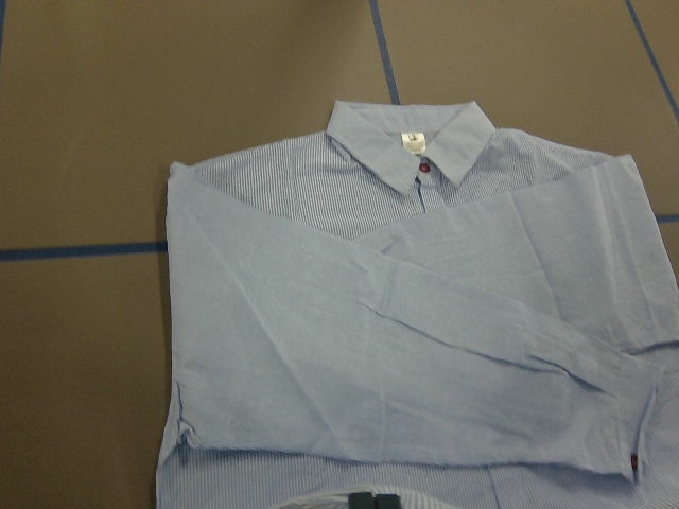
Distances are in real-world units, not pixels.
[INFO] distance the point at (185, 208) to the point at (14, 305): 155 millimetres
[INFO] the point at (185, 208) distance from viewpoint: 446 millimetres
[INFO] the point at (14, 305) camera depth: 391 millimetres
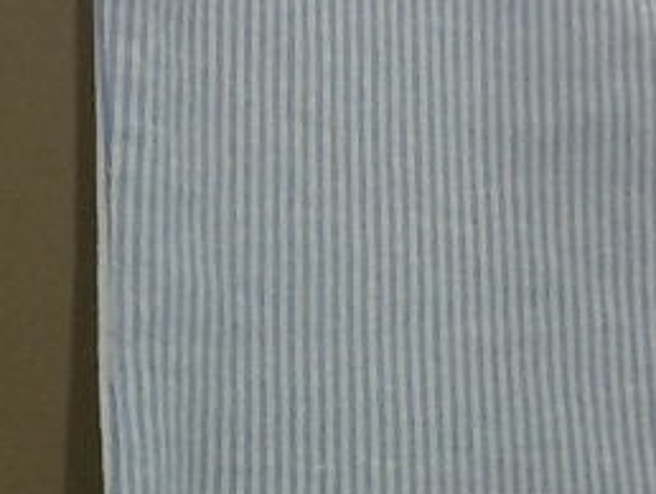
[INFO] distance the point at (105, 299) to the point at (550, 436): 78 millimetres
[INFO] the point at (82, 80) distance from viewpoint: 199 millimetres
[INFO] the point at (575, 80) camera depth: 220 millimetres
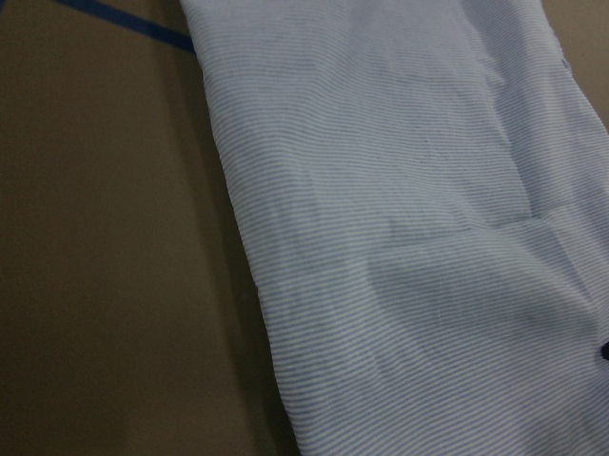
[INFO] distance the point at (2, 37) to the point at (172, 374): 170 millimetres
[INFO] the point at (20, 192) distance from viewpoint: 184 millimetres
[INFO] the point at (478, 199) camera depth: 280 millimetres
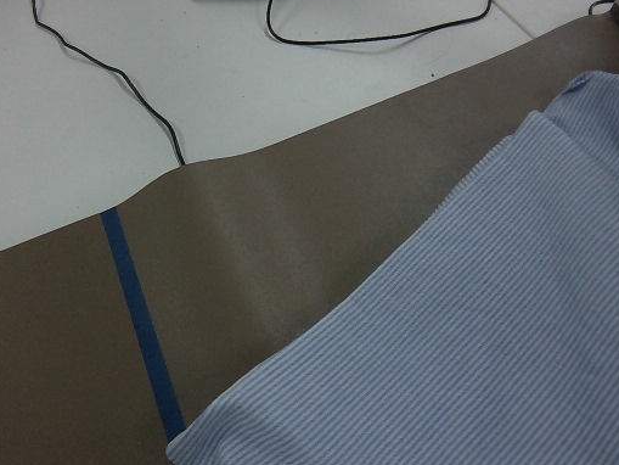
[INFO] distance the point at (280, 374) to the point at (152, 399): 75 millimetres
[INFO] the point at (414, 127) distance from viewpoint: 358 millimetres
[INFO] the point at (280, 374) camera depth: 244 millimetres
